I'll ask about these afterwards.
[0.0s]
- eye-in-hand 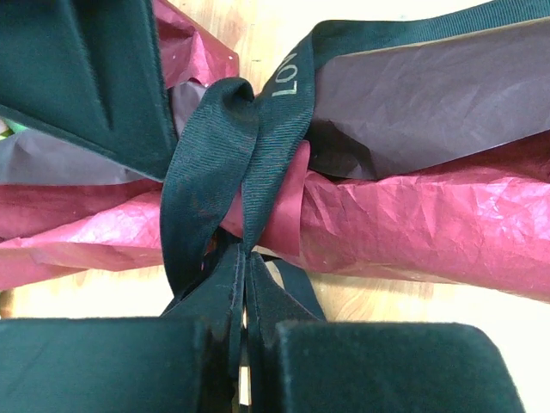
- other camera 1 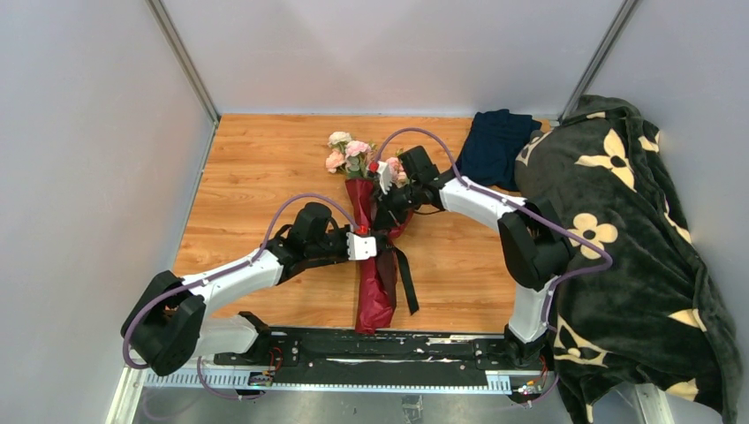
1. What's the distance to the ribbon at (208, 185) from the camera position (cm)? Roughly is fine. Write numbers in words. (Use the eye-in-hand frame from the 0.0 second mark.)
Twelve centimetres
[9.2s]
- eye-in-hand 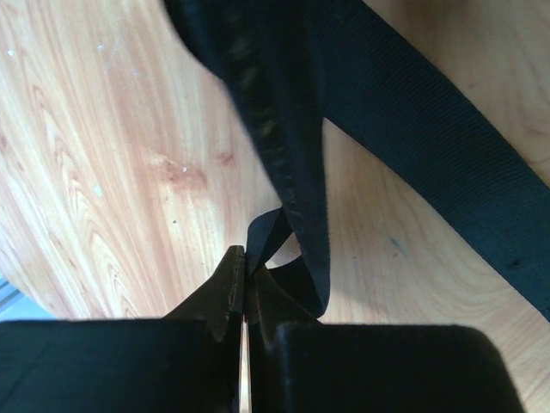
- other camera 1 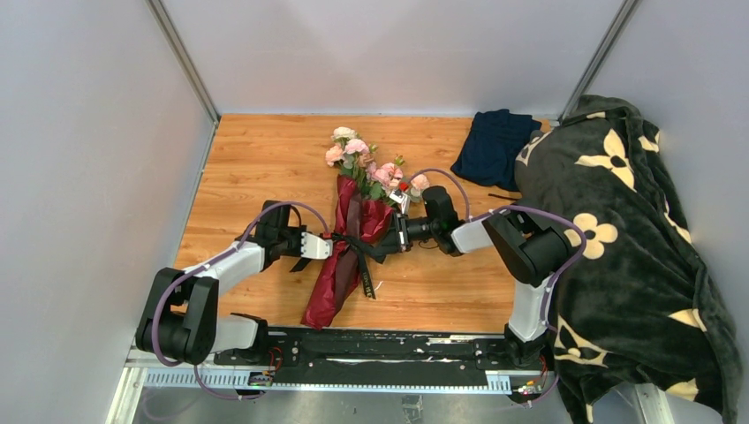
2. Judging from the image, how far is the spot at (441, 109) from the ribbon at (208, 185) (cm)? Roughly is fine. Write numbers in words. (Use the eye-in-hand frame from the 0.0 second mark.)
Seven centimetres
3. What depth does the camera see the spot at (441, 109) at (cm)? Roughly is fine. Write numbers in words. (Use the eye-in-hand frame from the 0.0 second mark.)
Eleven centimetres
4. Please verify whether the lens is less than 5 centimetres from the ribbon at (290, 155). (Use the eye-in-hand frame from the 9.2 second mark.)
Nope
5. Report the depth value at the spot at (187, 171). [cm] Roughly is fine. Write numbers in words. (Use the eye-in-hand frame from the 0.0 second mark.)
Eleven centimetres
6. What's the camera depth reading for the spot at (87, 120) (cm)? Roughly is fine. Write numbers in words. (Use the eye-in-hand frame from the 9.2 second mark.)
Eighteen centimetres
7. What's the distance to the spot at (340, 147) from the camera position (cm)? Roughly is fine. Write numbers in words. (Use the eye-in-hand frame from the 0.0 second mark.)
Fourteen centimetres
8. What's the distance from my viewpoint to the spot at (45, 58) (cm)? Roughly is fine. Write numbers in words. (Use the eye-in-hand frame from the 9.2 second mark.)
Seventeen centimetres
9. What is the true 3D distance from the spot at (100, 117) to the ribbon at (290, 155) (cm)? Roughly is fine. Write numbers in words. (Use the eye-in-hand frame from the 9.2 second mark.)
Eleven centimetres
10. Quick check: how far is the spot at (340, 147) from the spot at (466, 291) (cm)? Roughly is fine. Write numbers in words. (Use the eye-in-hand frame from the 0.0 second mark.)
Eleven centimetres
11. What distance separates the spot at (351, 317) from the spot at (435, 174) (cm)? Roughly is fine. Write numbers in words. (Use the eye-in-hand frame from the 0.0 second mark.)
Eleven centimetres
